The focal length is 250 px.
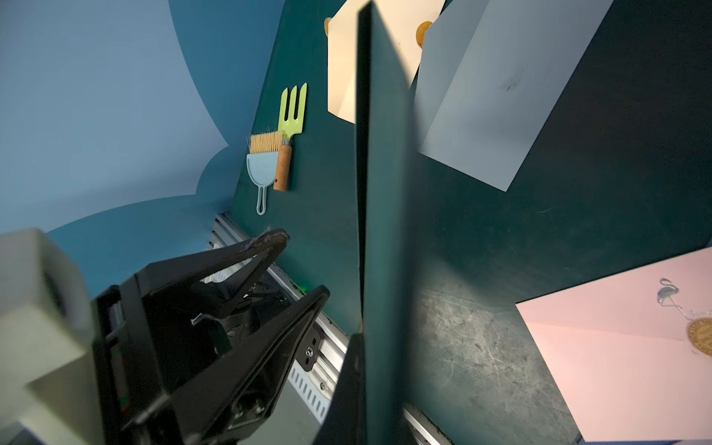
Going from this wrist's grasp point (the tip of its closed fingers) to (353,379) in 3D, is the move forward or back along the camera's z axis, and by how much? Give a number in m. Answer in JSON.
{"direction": "back", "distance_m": 0.019}

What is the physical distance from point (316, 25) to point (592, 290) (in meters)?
0.534

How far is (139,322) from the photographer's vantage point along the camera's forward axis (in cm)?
11.7

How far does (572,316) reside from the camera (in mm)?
229

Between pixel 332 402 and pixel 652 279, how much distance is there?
28.0 cm

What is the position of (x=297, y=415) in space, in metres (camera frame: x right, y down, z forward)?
(-0.099, 0.328, 0.422)

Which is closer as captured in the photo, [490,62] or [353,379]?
[353,379]

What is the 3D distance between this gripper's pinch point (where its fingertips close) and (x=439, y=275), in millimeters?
231

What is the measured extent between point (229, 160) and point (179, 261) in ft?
1.706

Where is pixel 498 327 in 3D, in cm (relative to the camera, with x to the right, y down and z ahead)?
(15.0, 11.7, 26.3)

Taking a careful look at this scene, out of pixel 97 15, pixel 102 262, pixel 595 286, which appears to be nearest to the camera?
pixel 595 286

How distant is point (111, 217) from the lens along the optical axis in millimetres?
494

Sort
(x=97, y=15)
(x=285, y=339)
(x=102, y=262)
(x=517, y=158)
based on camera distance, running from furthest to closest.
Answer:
(x=102, y=262), (x=97, y=15), (x=517, y=158), (x=285, y=339)

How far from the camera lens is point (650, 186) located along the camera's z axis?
20.6 cm

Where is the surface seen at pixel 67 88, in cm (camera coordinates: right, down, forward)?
(-45.1, -17.3, 38.8)

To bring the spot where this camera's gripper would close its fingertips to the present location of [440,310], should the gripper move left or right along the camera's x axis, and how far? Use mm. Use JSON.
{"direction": "right", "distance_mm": 100}

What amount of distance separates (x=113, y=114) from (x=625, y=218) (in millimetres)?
712

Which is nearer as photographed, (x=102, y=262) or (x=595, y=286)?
(x=595, y=286)

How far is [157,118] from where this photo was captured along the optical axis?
47.9 centimetres

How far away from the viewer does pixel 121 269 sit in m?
0.546

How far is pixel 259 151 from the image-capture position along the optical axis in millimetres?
525

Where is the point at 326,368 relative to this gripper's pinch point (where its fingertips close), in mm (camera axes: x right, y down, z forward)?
(-48, 186, 299)

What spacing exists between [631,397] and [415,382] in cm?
19.4

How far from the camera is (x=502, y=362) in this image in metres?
0.259

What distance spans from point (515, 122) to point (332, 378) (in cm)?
40.8

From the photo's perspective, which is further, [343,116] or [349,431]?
[343,116]

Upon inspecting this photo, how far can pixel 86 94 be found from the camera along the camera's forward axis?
0.405 meters
